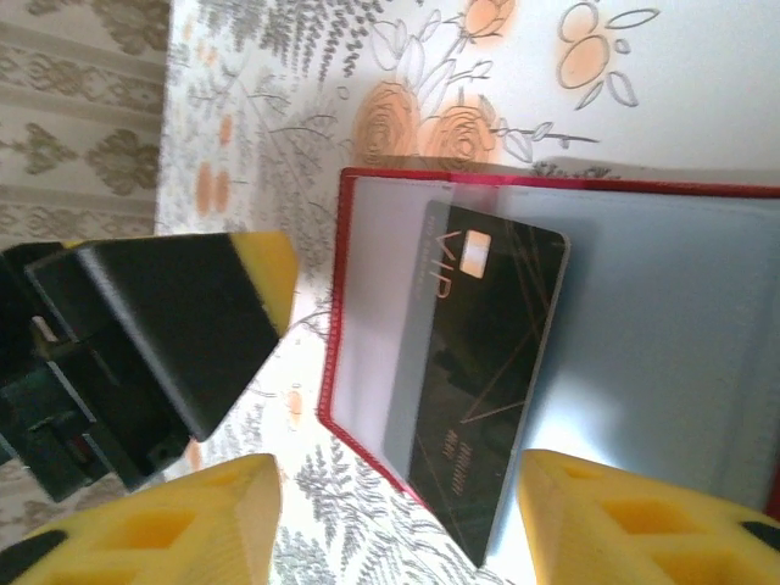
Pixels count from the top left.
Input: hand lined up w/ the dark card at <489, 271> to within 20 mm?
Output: No.
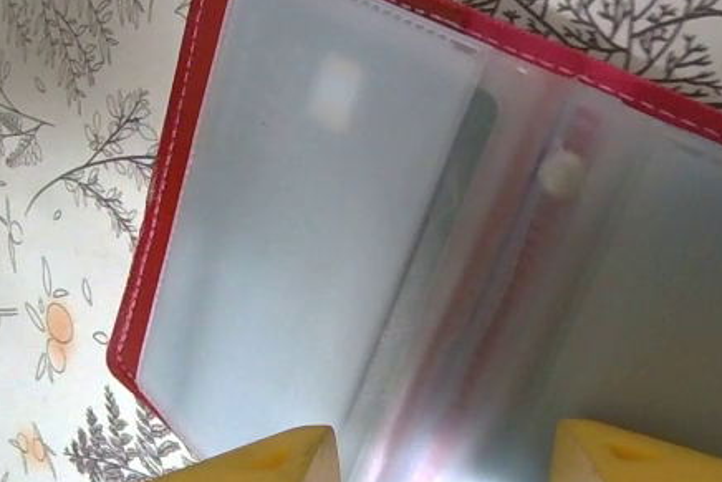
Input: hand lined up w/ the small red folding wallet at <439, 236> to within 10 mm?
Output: No.
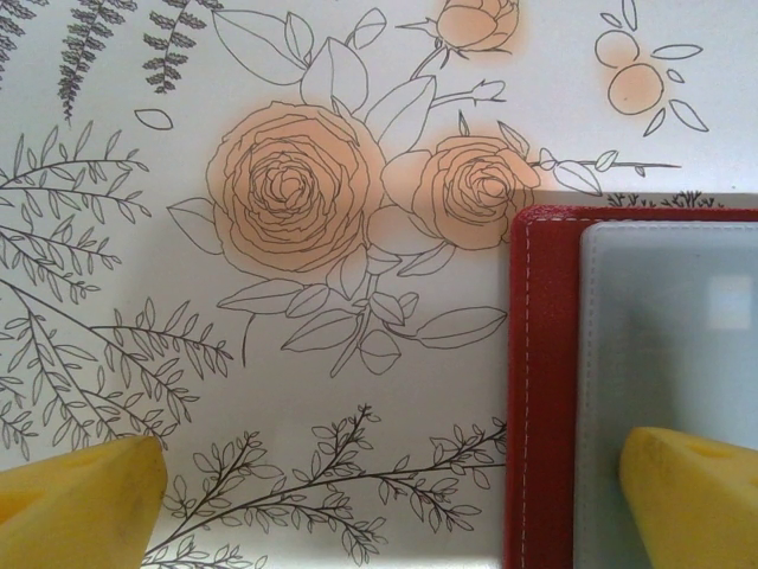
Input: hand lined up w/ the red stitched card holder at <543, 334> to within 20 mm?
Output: No.
